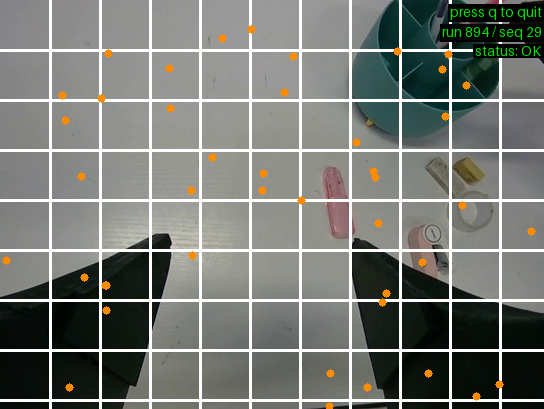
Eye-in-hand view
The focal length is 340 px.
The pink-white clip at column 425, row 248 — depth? ~38.2 cm
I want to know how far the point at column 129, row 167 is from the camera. ~36.9 cm
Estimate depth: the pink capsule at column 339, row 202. ~39.0 cm
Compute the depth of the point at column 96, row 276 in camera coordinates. ~9.4 cm
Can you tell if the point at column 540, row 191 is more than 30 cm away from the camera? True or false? true
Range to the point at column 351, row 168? ~41.3 cm
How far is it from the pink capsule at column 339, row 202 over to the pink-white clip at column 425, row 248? ~11.2 cm
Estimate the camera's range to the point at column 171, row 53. ~40.2 cm
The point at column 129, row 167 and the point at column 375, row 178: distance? ~29.1 cm
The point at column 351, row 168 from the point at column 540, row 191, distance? ~27.6 cm
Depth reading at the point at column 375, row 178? ~41.5 cm
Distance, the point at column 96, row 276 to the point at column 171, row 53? ~37.8 cm
